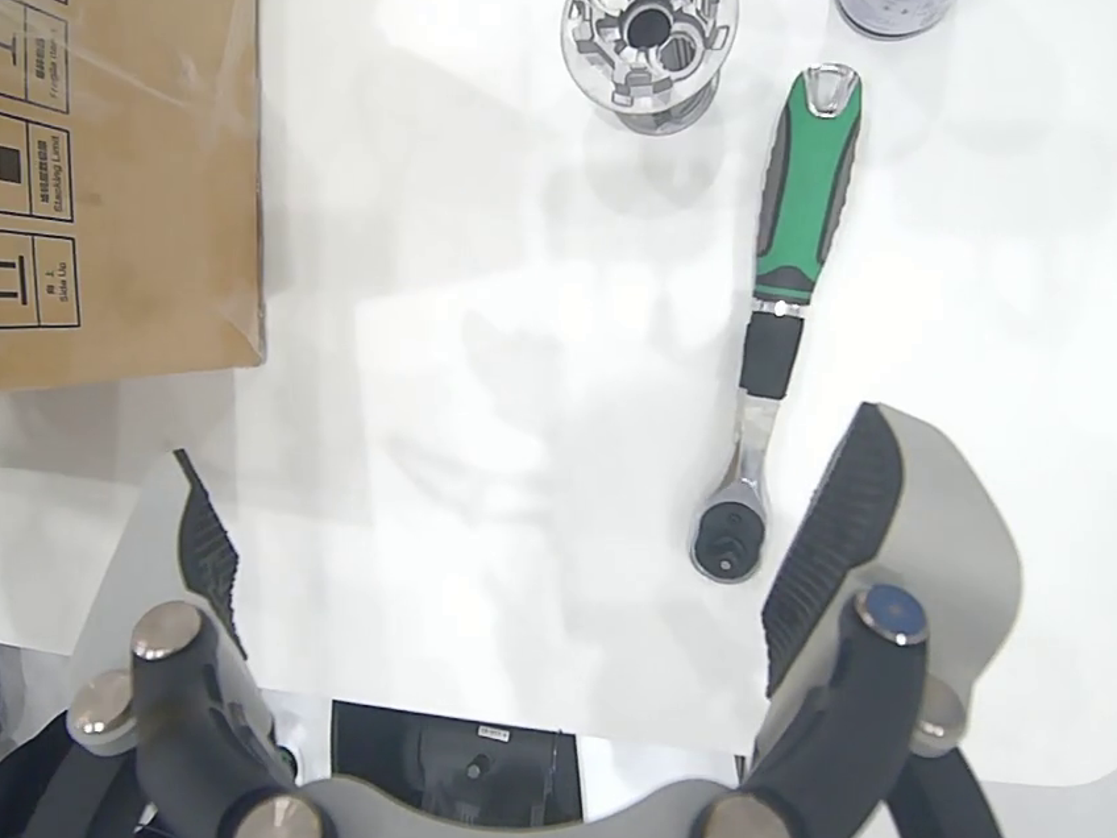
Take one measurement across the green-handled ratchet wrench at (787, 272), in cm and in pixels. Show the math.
Physical size ≈ 20.7 cm
Edge pixels: (727, 581), (829, 64)
Size in the image = √((829 - 727)² + (581 - 64)²) = 527 px
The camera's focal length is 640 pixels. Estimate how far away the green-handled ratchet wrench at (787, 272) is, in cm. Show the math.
Distance from the camera = focal length · physical size / size in the image = 640 · 20.7 / 527 = 25.1 cm
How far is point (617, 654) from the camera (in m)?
0.309
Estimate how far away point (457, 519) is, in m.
0.323
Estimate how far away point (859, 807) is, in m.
0.063
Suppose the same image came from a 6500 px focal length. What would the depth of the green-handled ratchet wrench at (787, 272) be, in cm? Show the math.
Distance from the camera = focal length · physical size / size in the image = 6500 · 20.7 / 527 = 255.3 cm
